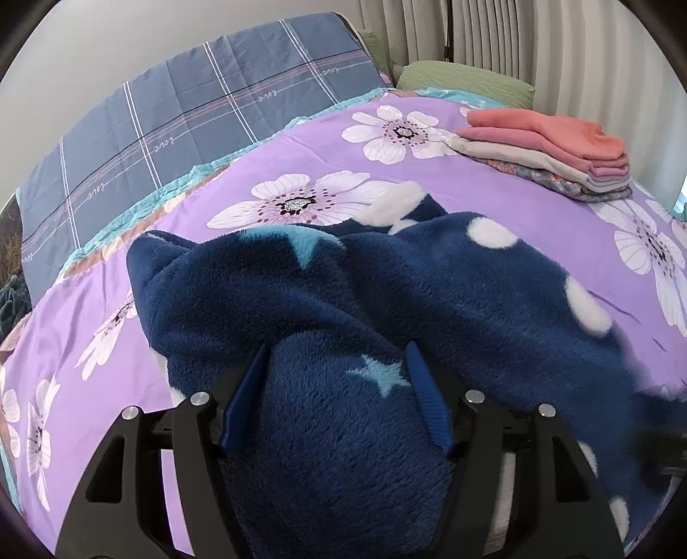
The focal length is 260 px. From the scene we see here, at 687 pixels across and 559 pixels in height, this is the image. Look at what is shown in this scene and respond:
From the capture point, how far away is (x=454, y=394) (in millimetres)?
75

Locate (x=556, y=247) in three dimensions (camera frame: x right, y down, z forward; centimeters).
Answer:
(19.8, -3.0, 18.1)

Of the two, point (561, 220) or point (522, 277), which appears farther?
point (561, 220)

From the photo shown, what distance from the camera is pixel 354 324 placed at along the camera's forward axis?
0.10 metres

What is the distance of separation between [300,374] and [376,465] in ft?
0.14

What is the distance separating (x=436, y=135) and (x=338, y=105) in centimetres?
43.9

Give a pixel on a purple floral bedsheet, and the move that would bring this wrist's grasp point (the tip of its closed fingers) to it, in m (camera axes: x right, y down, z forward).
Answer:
(493, 206), offset (0.161, -0.111, 0.106)

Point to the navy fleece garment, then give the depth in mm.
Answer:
(386, 293), 116 mm

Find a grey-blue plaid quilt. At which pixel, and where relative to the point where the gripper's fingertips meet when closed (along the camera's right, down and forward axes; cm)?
[206, 107], offset (-40.8, -55.8, 47.3)

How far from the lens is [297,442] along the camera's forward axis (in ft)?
0.24

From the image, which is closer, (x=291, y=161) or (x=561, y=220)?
(x=561, y=220)

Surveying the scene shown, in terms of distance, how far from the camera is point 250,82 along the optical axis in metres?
0.65

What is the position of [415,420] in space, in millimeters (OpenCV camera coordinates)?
(26, 48, 78)

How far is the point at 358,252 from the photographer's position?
124 mm

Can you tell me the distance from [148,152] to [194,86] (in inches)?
10.38

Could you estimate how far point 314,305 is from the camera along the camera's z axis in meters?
0.11

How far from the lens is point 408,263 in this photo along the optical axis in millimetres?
117

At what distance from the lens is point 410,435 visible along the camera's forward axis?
0.239ft

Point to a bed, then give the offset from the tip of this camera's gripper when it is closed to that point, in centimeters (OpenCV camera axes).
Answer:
(536, 240), offset (17.9, -7.0, 6.0)

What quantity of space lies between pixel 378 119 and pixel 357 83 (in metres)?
0.44

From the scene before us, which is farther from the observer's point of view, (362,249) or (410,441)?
(362,249)
